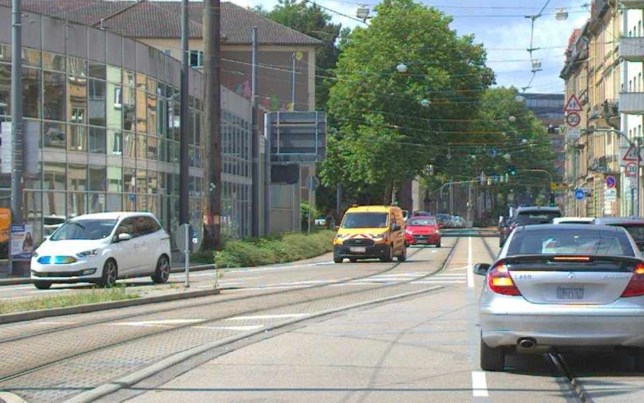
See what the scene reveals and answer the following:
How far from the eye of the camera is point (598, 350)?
2084 centimetres

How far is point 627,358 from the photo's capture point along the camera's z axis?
20.9 meters

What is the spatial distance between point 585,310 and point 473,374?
186cm

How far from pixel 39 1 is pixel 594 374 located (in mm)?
37020

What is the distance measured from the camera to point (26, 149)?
58.1 m

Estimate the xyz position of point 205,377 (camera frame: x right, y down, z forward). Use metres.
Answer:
(-1.08, 1.62, 21.61)

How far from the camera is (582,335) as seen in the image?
20.8m

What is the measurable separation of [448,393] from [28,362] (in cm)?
563

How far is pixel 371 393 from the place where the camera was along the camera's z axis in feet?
65.9

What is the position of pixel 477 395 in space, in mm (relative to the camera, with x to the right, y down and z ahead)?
(1323, 1643, 19785)

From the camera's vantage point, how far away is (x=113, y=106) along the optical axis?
70908mm

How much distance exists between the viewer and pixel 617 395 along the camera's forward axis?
65.3 ft

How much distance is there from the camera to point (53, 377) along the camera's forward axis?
22.0 meters

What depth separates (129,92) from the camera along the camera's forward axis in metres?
72.8

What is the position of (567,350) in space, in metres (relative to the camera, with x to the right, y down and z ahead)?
(2.21, 1.33, 20.92)
